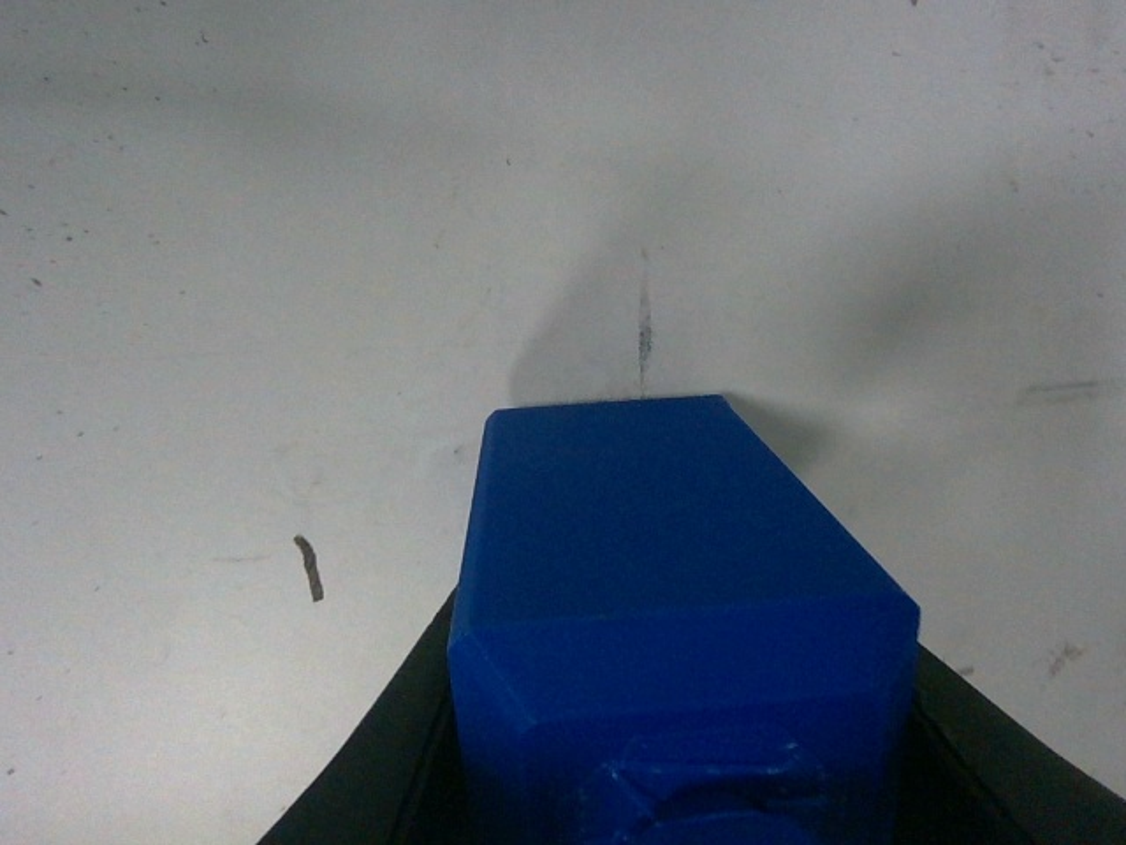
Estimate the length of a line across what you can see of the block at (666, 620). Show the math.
Actual span ≈ 4.4 cm
Edges: (453, 620), (917, 620)
Apparent span = 917 - 453 = 464 px
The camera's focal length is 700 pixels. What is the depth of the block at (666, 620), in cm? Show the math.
Distance from the camera = focal length · actual span / apparent span = 700 · 4.4 / 464 = 6.6 cm
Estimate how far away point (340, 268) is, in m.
0.130
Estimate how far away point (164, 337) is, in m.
0.131
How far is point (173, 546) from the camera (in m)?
0.144
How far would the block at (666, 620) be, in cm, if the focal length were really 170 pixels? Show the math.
Distance from the camera = focal length · actual span / apparent span = 170 · 4.4 / 464 = 1.6 cm
